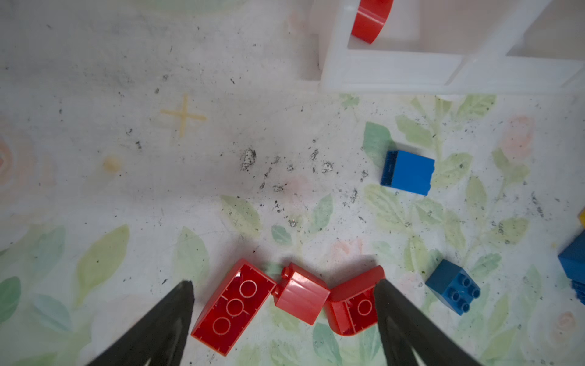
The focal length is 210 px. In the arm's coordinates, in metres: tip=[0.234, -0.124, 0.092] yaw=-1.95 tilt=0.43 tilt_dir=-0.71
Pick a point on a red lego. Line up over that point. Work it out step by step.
Red lego: at (242, 292)
Spot straight below the gripper: (272, 234)
Gap right in the image ≈ -0.025 m
Gap up in the image ≈ -0.036 m
Image right, in the arm's axes = (cos(yaw), sin(yaw)) = (cos(-1.95), sin(-1.95)) = (-0.370, -0.929)
Image up, in the arm's axes = (-sin(yaw), cos(yaw)) = (0.929, -0.370)
Move = gap right × image right + gap up × image up = -0.025 × (-0.370, -0.929) + (-0.036) × (0.929, -0.370) = (-0.024, 0.037) m
New position = tip + move = (0.234, -0.124) + (-0.024, 0.037) = (0.210, -0.087) m
Distance to move = √((-0.024)² + 0.037²) = 0.044 m
Lined up already (within 0.02 m)? 0.044 ≥ 0.02, so no
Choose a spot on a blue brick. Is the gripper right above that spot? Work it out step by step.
Blue brick: at (449, 281)
Spot straight below the gripper: (272, 234)
Gap right in the image ≈ 0.163 m
Gap up in the image ≈ -0.046 m
Image right, in the arm's axes = (cos(yaw), sin(yaw)) = (cos(-1.95), sin(-1.95)) = (-0.370, -0.929)
Image up, in the arm's axes = (-sin(yaw), cos(yaw)) = (0.929, -0.370)
Move = gap right × image right + gap up × image up = 0.163 × (-0.370, -0.929) + (-0.046) × (0.929, -0.370) = (-0.103, -0.134) m
New position = tip + move = (0.234, -0.124) + (-0.103, -0.134) = (0.131, -0.258) m
Distance to move = √((-0.103)² + (-0.134)²) = 0.169 m
Lined up (within 0.02 m)? 0.169 ≥ 0.02, so no
